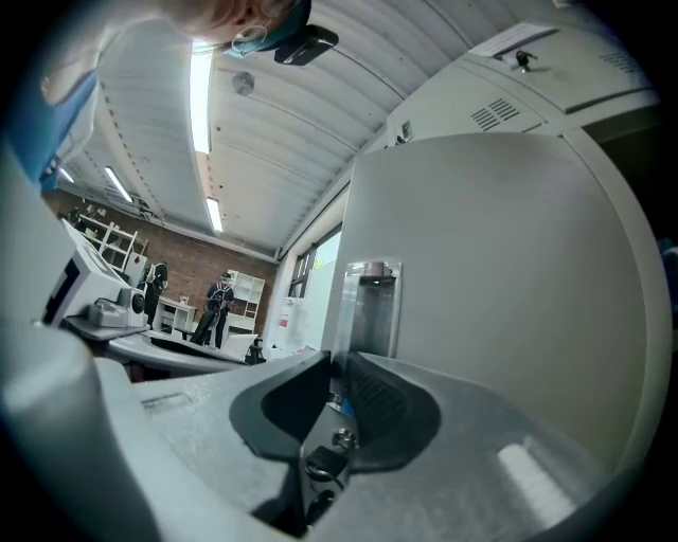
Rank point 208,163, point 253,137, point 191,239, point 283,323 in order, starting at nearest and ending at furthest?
point 283,323
point 253,137
point 208,163
point 191,239

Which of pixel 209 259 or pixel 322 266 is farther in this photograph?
pixel 209 259

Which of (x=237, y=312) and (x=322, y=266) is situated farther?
(x=237, y=312)

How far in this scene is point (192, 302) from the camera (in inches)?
136.62

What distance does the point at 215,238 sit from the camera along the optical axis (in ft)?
12.369

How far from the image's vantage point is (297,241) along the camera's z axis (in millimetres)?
3424

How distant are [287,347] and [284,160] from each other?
7.161ft

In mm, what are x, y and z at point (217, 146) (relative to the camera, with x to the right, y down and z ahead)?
(-1646, -1685, 1515)

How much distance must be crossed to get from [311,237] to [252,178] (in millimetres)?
1474

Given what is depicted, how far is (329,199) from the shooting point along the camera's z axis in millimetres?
2120

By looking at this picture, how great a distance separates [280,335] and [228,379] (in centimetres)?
135.4

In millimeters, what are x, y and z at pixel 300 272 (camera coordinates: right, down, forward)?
(-939, 39, 3763)

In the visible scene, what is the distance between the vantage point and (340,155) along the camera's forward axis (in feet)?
5.451

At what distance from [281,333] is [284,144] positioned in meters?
2.079

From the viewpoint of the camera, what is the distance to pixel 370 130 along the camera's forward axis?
4.345 feet

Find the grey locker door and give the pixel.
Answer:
[498, 276]

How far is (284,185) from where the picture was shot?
223.1 cm

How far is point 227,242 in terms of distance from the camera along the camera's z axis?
3.922m
